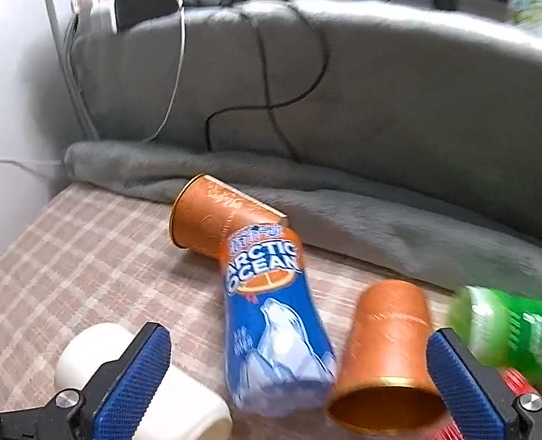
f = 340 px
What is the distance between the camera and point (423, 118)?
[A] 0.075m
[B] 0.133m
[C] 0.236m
[C]

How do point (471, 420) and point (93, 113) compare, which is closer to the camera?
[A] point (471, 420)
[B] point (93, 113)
[A]

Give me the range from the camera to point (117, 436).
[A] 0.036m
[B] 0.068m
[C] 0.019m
[B]

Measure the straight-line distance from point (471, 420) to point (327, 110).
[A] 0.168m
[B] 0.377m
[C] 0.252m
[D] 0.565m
[C]

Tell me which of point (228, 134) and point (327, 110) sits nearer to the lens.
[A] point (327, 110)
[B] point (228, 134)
[A]

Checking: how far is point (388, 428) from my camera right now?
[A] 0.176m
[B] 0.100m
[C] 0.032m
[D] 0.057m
[A]

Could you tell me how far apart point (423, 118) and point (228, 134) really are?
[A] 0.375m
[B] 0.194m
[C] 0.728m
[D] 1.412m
[B]

